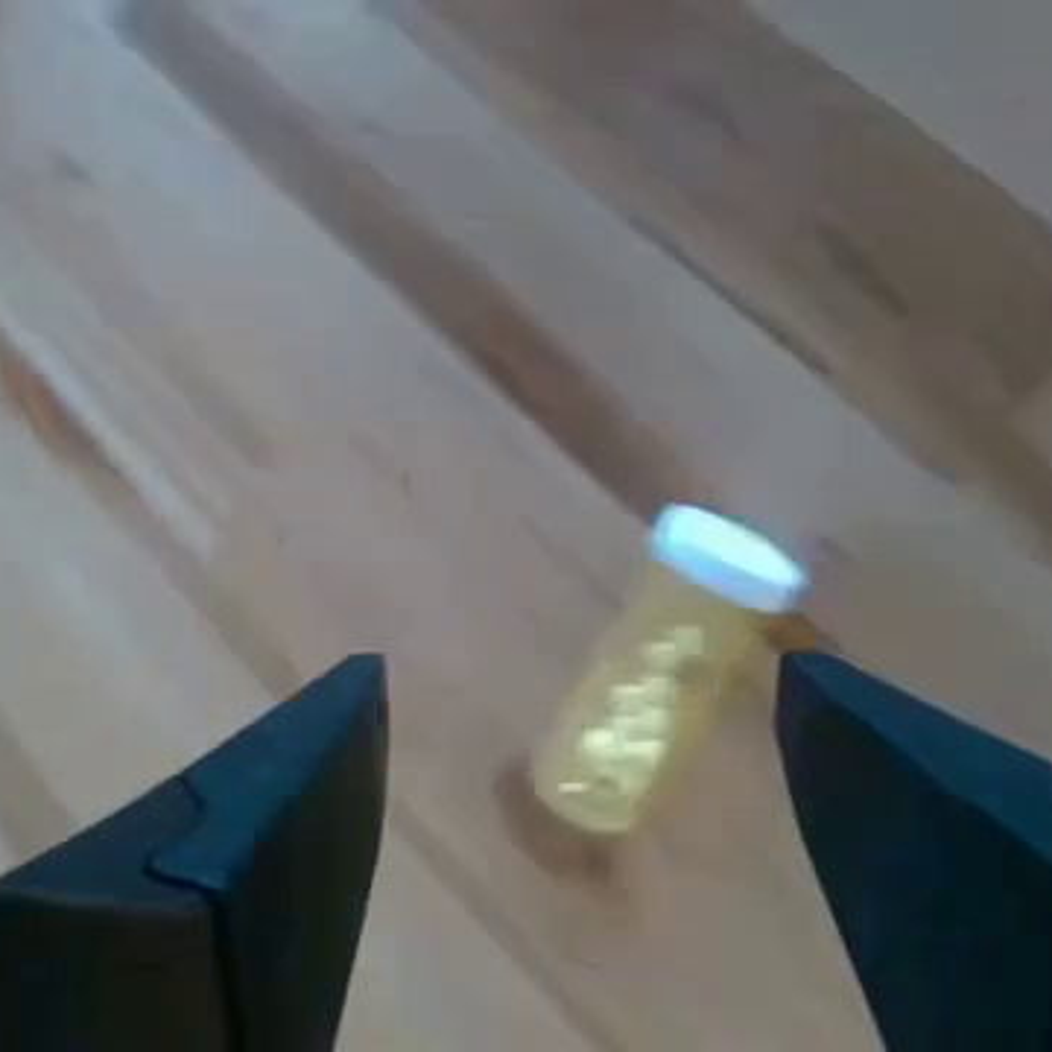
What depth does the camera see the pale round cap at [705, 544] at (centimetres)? The depth is 17.6 centimetres.
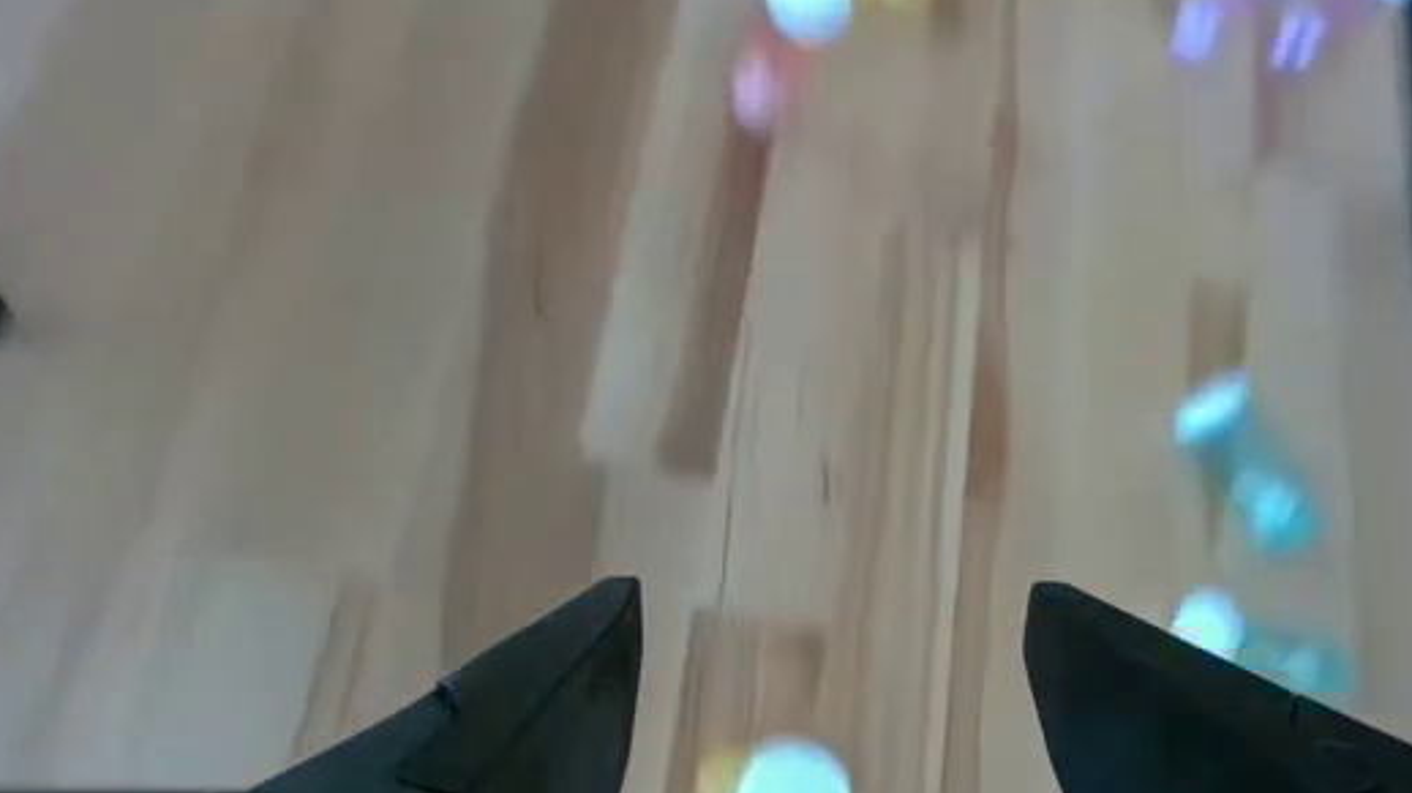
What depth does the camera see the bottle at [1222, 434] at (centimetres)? The depth is 34.9 centimetres.
